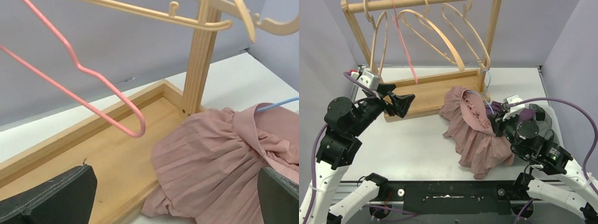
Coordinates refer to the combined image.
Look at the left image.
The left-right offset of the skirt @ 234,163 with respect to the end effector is 7.4cm right.
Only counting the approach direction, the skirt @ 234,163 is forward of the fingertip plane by 16.1cm.
